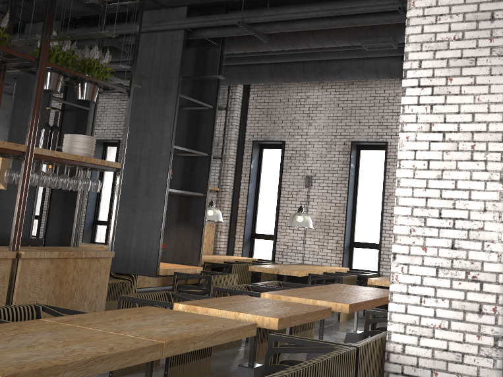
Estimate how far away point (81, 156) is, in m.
6.48
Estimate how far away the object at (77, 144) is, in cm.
651.0
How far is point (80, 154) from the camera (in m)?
6.47
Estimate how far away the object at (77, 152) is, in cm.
649.8
